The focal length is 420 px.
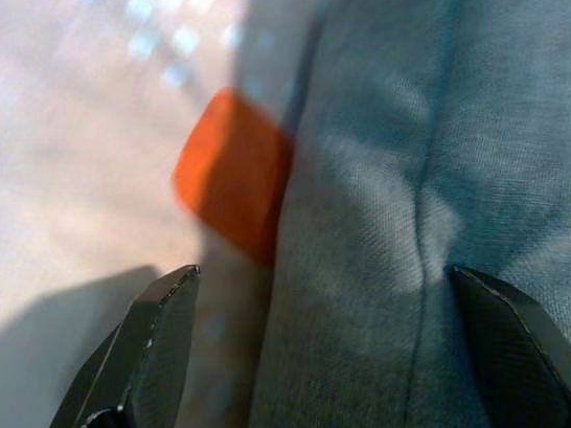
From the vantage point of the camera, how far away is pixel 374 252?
10.9 centimetres

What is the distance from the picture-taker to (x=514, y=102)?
12.1 cm

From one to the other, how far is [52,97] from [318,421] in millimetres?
109

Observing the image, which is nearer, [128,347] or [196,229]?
[128,347]

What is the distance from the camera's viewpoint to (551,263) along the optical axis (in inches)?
4.03

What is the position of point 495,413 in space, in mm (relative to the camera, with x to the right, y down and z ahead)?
(44, 42, 87)

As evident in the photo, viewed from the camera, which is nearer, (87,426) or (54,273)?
(87,426)

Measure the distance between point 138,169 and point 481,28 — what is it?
0.113 m

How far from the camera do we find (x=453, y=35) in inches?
5.18

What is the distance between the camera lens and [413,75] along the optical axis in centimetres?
13.3

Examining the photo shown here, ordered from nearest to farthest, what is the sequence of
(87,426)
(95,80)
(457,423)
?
1. (87,426)
2. (457,423)
3. (95,80)

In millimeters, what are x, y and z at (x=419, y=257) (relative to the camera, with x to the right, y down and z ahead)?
(34, 11, 108)

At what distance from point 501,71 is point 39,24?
0.132 m

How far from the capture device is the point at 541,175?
11.2 cm

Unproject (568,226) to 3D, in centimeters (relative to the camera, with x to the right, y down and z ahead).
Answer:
(7.3, 0.3, 10.7)

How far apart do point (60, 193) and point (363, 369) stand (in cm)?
8.9

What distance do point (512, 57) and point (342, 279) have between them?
0.276 ft

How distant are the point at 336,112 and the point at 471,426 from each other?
0.329 feet

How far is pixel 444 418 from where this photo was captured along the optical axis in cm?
9.1

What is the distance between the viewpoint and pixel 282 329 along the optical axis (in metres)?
0.115

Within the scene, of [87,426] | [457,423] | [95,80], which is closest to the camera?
[87,426]

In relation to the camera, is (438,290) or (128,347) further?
(438,290)

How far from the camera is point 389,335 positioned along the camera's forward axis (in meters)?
0.100
